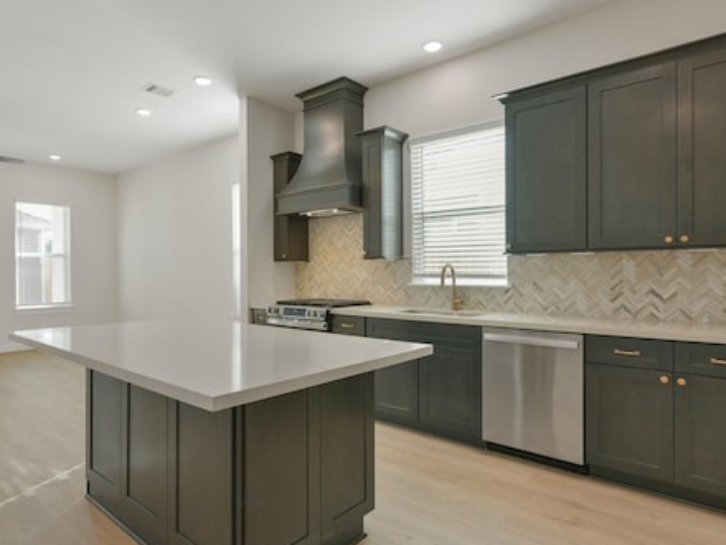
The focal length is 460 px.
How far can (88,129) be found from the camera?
573 centimetres

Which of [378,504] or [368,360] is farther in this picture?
[378,504]

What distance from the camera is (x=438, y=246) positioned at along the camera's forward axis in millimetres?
4191

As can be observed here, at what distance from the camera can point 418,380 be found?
3588mm

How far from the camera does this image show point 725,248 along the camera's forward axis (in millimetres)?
2743

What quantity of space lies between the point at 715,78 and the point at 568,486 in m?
2.46

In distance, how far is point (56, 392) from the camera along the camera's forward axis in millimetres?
4691

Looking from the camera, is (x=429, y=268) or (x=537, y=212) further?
(x=429, y=268)

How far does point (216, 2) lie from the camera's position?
3103 millimetres

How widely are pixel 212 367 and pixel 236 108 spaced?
427 cm

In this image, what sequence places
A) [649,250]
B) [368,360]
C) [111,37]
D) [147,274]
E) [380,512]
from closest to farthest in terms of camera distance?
[368,360] < [380,512] < [649,250] < [111,37] < [147,274]

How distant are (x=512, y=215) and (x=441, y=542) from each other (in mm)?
2207

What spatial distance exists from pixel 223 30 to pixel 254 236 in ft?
6.52

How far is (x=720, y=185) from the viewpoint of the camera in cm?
265

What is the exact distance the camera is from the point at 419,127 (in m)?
4.25

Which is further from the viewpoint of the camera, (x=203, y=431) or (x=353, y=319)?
(x=353, y=319)

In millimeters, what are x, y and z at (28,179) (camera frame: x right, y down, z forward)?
(-5425, -1509, 7192)

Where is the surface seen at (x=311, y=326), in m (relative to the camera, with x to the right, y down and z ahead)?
(-0.48, 0.49, 4.12)

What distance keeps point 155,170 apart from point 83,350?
6383 millimetres

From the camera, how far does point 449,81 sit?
160 inches

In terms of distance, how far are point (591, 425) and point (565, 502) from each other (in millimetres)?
511

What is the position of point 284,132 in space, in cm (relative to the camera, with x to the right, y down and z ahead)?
(-90, -159, 520)

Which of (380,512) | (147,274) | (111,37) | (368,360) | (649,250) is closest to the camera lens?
(368,360)
